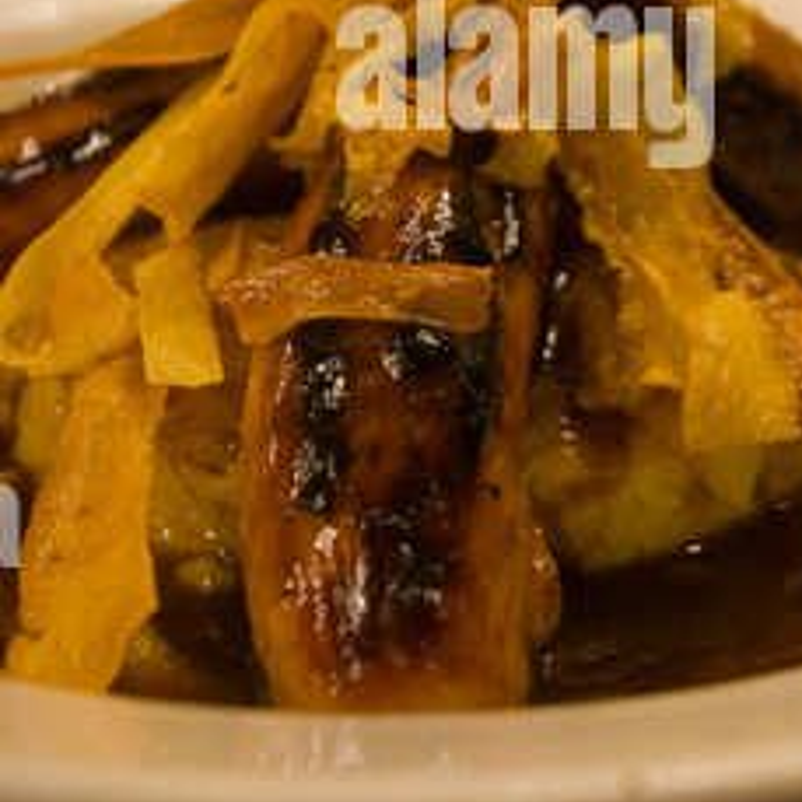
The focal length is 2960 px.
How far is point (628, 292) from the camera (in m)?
0.368
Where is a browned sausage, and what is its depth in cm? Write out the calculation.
Position in the image: (404, 474)
Endpoints: (369, 705), (446, 166)
Size in the image = sqrt((446 - 369)**2 + (705 - 166)**2) = 544 px
True size ~ 6.0 cm
Depth = focal length * true size / size in the image = 2960 * 6.0 / 544 = 32.6 cm
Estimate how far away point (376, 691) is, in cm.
30.9
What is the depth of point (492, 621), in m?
0.319
